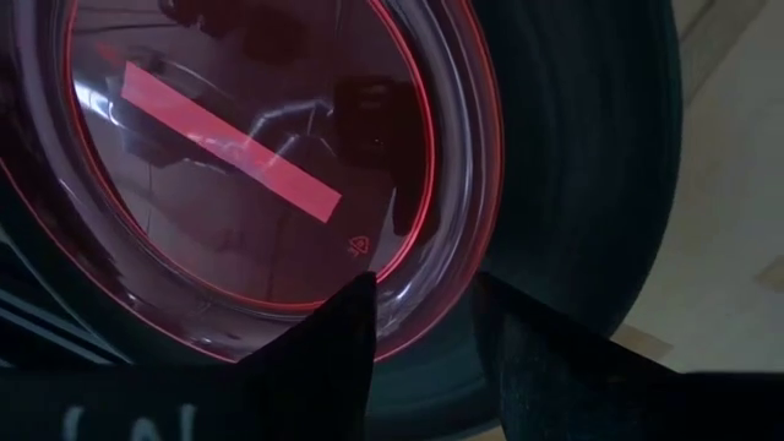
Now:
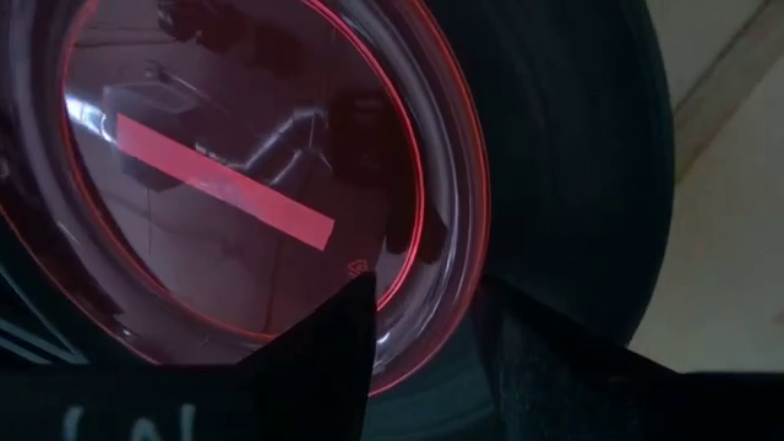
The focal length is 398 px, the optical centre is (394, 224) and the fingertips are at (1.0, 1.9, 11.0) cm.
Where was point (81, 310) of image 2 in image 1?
[81, 270]
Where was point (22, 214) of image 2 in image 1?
[26, 175]
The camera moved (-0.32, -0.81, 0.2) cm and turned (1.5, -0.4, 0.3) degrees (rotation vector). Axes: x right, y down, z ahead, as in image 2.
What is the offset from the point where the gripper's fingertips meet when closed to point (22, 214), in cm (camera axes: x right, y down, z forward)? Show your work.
In image 1: (26, 175)
Lens distortion: too large to triangulate
Estimated depth ≈ 13.8 cm
Right of the camera ≈ -13.1 cm
Down from the camera ≈ -0.3 cm
From the fingertips = (right, down, depth) − fingertips = (-13.1, -0.3, 13.8) − (1.0, 1.9, 11.0) = (-14.1, -2.2, 2.8) cm
If I closed now, would that point be between the fingertips? no
